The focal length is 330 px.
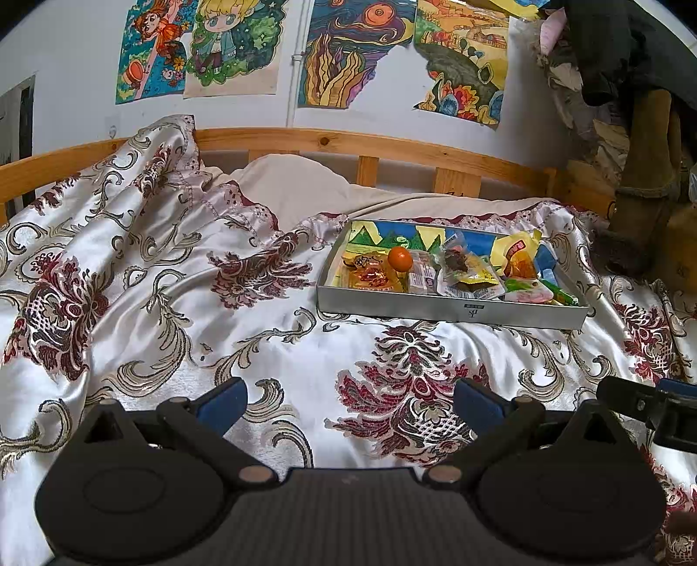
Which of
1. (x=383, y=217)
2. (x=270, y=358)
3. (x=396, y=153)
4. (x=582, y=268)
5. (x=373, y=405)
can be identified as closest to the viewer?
(x=373, y=405)

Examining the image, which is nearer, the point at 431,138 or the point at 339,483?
the point at 339,483

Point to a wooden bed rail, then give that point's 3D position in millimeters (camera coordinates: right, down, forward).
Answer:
[331, 142], at (-45, -367, 673)

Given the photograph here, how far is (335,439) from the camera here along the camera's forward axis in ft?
0.73

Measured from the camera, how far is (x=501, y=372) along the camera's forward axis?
0.30 m

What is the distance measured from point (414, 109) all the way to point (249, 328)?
2.232ft

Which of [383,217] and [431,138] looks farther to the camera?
[431,138]

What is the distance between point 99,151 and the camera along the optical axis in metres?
0.44

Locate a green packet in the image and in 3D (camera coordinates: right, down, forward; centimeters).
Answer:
(560,293), at (27.5, -1.3, 36.2)

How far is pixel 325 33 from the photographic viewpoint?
58.5 centimetres

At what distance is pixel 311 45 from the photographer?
60.1 cm

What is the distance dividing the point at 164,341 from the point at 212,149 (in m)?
0.60

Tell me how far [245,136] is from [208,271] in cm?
48.7

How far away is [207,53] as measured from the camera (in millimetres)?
583

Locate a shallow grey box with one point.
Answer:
(453, 311)

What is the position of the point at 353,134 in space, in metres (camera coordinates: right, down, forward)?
(0.006, -0.384, 0.667)

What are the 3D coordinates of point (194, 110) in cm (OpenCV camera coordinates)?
(-41.0, -50.2, 66.0)

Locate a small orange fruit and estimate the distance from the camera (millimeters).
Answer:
(400, 258), 398 millimeters

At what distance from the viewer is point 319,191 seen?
2.085ft

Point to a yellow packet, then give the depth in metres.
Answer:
[516, 250], 0.413 metres

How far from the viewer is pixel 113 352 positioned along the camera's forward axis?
23.3cm

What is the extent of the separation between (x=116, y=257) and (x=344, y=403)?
34.7cm
